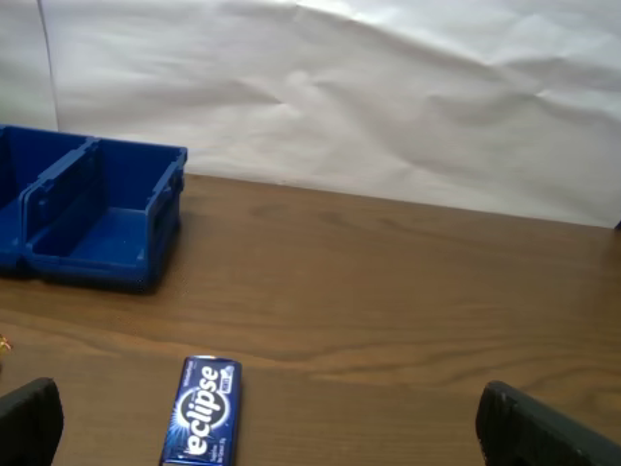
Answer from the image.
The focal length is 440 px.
How far would my fingertips travel in a straight line to get to the blue wrapper at (198, 450), in cm? Answer in JSON.

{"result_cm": 16.2}

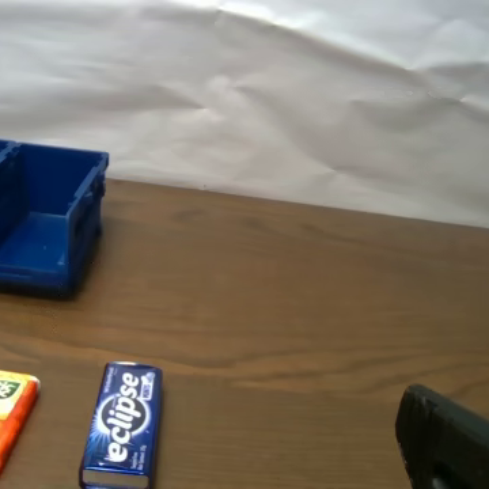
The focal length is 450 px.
How far would my fingertips travel in a straight line to get to the orange box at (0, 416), in cm? Answer in JSON.

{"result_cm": 4.1}

